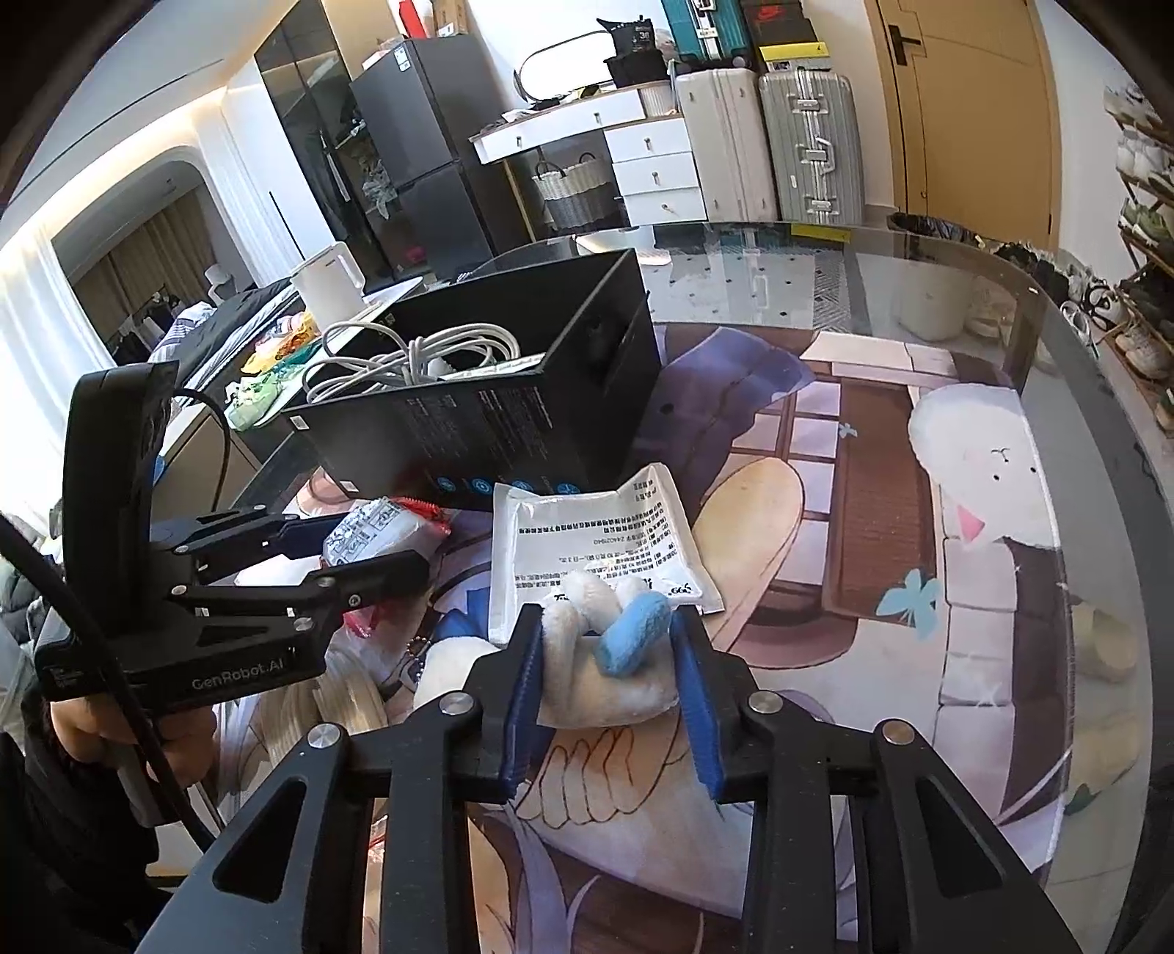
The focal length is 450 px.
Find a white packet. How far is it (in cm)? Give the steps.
Pixel: (629, 531)
Edges: (491, 565), (690, 535)
Size in the image = sqrt((690 - 491)**2 + (565 - 535)**2) = 201 px
Physical size ~ 7.5 cm
Distance from the camera = focal length * physical size / size in the image = 450 * 7.5 / 201 = 16.8 cm
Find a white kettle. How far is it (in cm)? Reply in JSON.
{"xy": [328, 279], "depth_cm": 86.6}
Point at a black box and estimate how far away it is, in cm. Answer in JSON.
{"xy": [556, 425], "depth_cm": 15.0}
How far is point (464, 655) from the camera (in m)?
0.134
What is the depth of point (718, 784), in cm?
6.2
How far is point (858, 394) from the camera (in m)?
0.199
